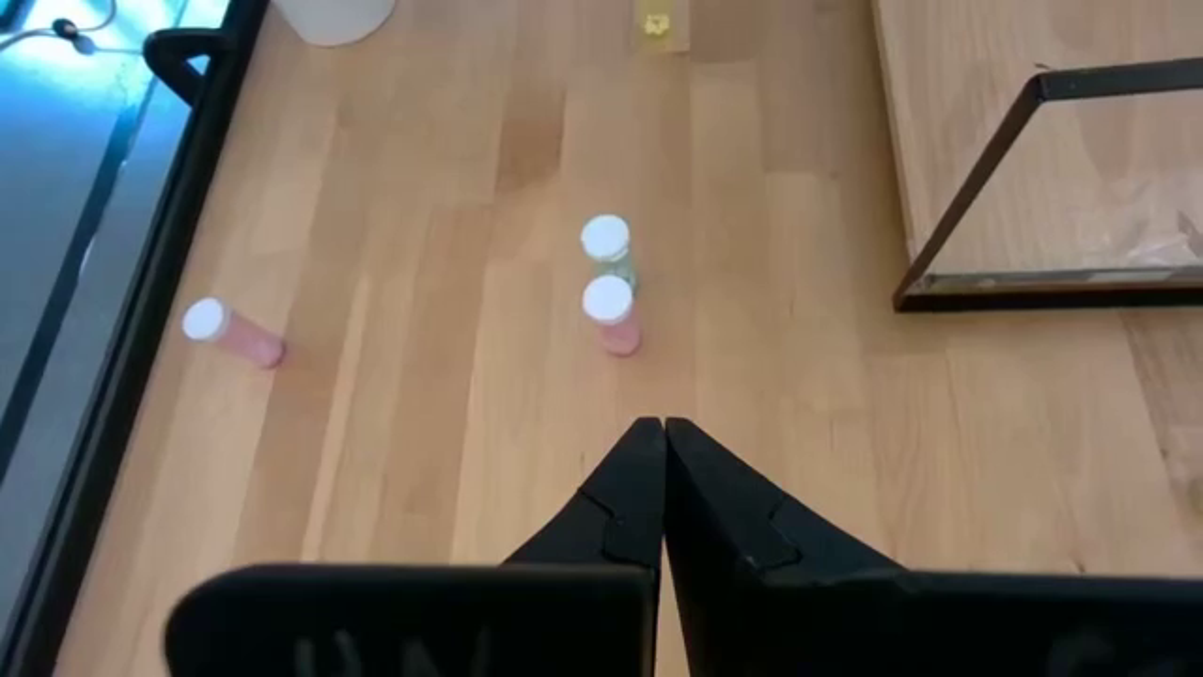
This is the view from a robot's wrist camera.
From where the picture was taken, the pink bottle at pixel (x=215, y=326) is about 35.6 cm away.
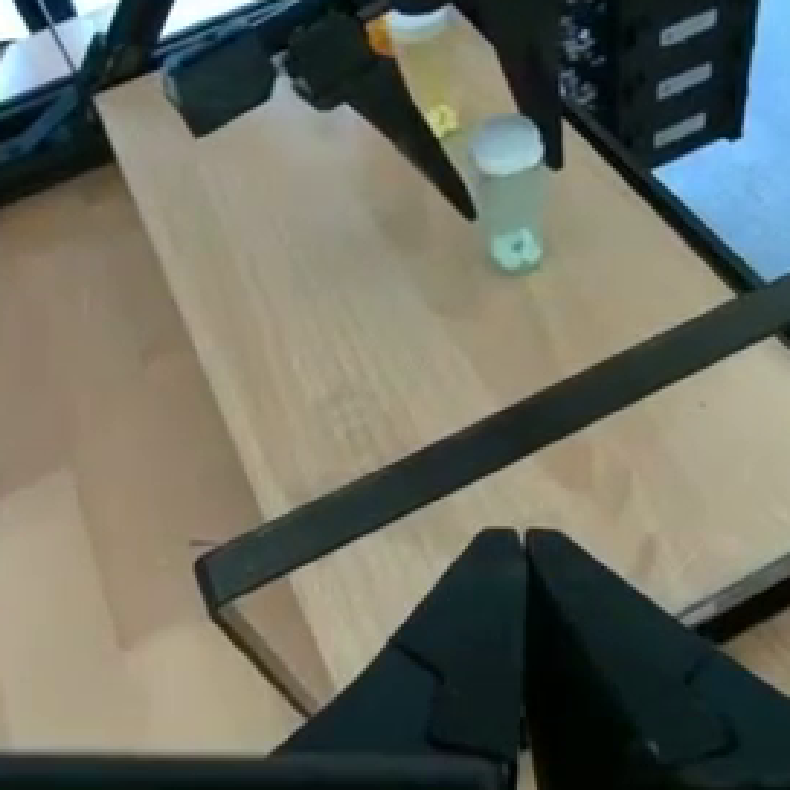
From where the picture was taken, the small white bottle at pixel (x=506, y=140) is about 34.2 cm away.
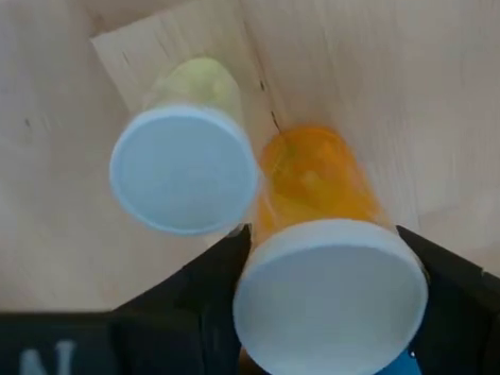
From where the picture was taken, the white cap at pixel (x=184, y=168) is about 6.1 cm away.
